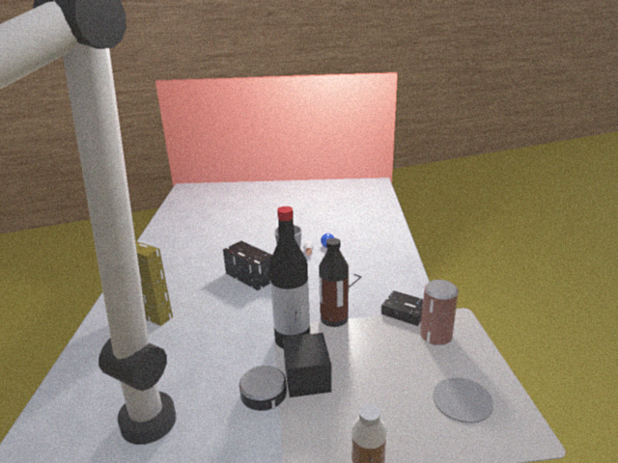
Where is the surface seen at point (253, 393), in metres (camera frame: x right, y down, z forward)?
(-0.097, 0.283, 0.858)

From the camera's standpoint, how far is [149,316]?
110.3 centimetres

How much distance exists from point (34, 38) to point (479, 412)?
2.782 feet

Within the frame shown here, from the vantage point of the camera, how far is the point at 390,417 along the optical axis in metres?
0.845

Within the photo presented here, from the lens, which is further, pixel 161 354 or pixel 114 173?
pixel 161 354

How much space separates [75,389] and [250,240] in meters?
0.642

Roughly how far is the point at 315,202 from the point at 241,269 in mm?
535

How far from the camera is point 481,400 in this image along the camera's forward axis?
0.866 m

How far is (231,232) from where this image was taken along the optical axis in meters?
1.494

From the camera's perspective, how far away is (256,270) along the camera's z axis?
118.2 centimetres

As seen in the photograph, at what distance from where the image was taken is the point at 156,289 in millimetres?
1058

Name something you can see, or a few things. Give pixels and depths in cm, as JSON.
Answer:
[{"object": "can", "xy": [263, 388], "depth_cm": 86.7}, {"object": "bottle", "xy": [289, 282], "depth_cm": 93.0}]

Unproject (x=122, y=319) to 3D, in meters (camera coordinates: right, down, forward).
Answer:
(-0.277, 0.131, 0.727)

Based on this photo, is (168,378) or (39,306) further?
(39,306)

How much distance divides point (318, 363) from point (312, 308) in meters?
0.274

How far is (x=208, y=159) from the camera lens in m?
1.835

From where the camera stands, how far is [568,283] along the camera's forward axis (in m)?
2.422

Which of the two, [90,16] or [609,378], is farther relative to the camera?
[609,378]
